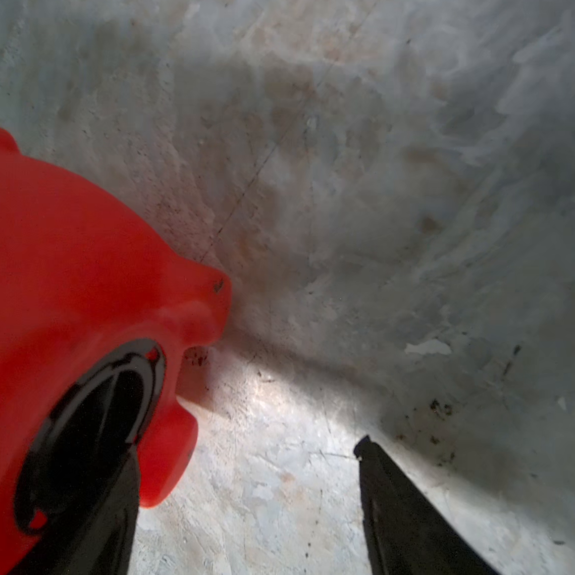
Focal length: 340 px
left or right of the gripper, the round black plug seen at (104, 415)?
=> left
